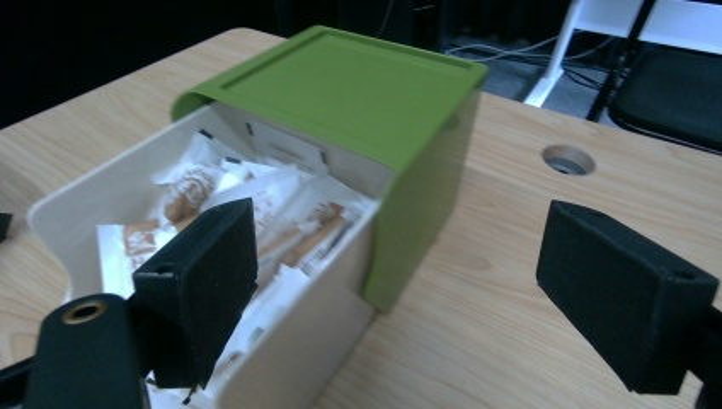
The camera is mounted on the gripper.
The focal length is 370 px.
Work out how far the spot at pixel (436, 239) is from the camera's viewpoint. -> 30 centimeters
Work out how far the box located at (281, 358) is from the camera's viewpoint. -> 15 centimeters
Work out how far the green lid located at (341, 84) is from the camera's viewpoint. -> 22 centimeters
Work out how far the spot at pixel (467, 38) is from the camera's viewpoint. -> 199 centimeters
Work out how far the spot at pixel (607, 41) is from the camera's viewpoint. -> 171 centimeters
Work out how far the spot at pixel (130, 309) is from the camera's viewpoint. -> 6 centimeters
